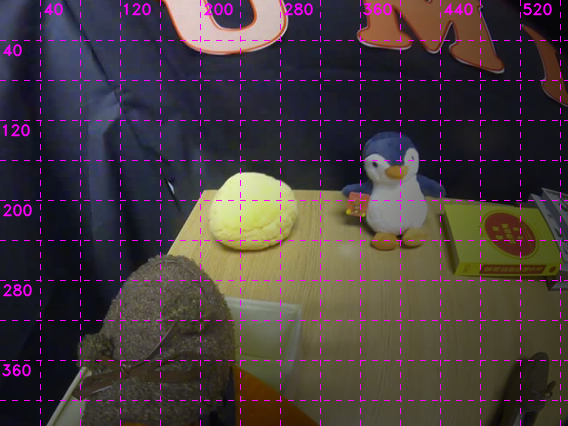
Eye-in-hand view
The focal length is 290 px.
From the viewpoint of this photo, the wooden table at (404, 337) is 381 mm away.
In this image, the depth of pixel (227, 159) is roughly 870 mm.
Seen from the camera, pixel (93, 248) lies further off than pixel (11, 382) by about 409 mm.
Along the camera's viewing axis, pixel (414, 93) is 566 mm out.
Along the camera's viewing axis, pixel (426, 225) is 585 mm out.
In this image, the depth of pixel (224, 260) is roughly 536 mm.
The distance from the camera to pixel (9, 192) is 411 mm.
